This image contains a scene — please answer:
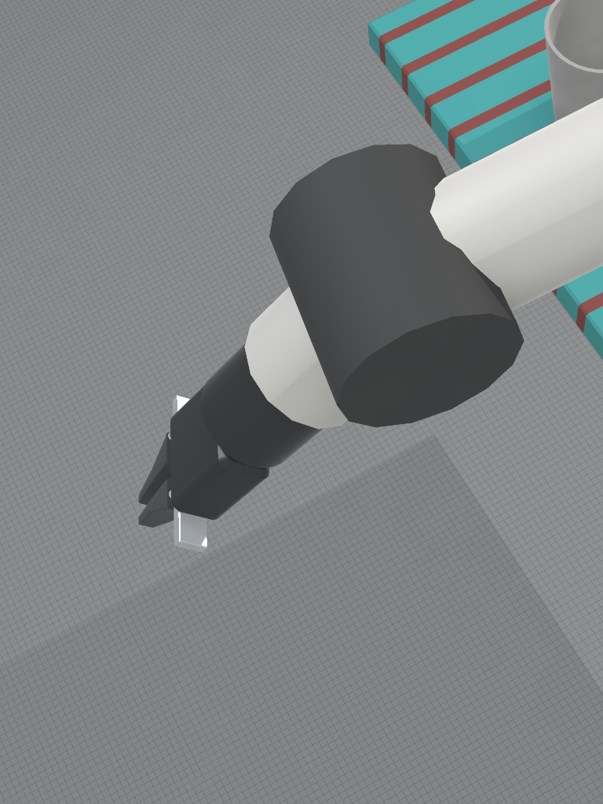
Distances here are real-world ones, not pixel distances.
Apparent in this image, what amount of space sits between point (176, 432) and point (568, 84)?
0.48 m

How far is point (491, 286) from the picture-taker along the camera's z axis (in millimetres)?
591

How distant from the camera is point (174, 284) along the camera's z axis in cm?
210.0

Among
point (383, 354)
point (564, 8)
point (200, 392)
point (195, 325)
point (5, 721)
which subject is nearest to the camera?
point (383, 354)

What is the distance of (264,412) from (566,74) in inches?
19.96

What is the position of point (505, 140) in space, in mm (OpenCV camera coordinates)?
(158, -203, 1136)

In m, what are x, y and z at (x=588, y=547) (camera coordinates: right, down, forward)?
(0.366, 0.186, 1.862)

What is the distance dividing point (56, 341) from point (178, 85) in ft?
1.55

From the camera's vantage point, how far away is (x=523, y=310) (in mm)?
2026

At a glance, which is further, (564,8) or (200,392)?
(564,8)

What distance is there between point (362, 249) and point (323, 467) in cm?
136.9

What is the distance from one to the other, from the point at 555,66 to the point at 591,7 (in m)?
0.06

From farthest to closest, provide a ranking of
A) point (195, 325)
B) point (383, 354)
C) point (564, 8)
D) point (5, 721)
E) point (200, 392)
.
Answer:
point (195, 325), point (5, 721), point (564, 8), point (200, 392), point (383, 354)

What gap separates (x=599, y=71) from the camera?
103.4 centimetres

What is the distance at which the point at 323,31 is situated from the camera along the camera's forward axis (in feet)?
7.49

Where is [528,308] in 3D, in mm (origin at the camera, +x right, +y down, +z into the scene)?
(315, -130, 2027)

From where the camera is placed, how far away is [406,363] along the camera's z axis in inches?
23.17

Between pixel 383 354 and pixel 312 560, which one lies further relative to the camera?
pixel 312 560

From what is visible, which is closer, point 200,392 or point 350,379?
point 350,379

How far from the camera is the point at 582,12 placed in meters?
1.09

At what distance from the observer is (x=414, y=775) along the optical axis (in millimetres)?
1754

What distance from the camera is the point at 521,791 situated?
1734 mm

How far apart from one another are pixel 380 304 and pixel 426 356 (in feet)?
0.10
